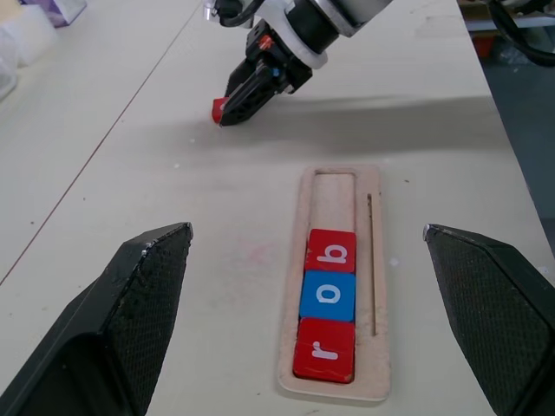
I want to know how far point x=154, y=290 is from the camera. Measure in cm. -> about 7.5 centimeters
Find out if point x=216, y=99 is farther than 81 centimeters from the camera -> no
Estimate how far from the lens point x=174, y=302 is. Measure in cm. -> about 8.7 centimeters
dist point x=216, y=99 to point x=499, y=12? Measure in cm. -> about 25.8 centimeters
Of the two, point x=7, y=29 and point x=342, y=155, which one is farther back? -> point x=7, y=29
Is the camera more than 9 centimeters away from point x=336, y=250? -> yes
